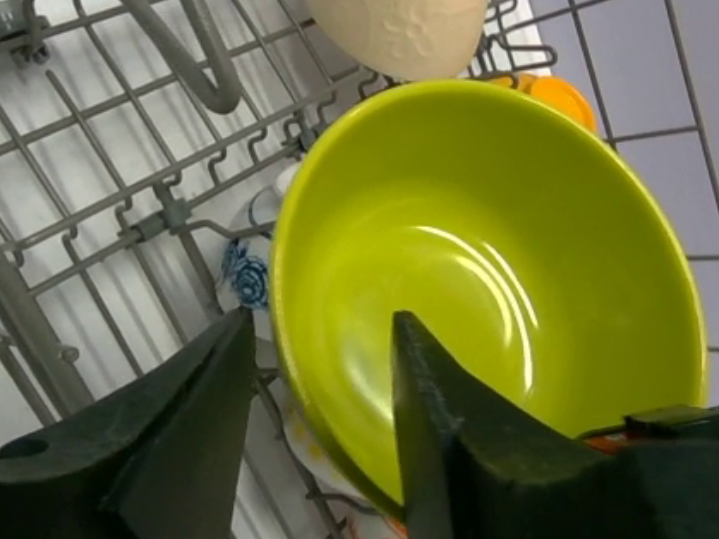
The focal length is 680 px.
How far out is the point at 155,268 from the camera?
355mm

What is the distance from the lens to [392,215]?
0.194 metres

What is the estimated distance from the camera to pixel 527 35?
0.559m

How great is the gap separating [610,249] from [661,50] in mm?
450

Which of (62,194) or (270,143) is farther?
(270,143)

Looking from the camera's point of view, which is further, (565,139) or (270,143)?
(270,143)

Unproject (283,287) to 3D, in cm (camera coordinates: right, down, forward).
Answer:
(-1.6, 0.4, 14.5)

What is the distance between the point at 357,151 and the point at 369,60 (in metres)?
0.220

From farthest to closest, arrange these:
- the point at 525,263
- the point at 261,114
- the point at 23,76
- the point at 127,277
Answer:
1. the point at 261,114
2. the point at 127,277
3. the point at 23,76
4. the point at 525,263

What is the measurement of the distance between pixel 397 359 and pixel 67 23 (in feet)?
0.910

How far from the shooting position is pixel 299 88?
408mm

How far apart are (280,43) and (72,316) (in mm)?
197

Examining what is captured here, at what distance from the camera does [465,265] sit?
0.202m

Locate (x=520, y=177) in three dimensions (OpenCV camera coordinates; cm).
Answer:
(4.6, -2.6, 19.2)

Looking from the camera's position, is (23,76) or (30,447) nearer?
(30,447)

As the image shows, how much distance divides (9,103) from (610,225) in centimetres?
27.2

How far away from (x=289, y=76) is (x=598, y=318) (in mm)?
269

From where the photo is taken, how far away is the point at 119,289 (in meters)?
0.346

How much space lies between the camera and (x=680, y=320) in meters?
0.179

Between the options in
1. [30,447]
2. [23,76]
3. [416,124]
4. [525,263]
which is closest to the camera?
[30,447]

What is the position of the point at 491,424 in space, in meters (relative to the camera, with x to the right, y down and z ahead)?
(0.016, 0.019, 0.083)

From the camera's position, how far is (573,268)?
0.654ft

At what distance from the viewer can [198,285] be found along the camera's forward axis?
36.9 centimetres
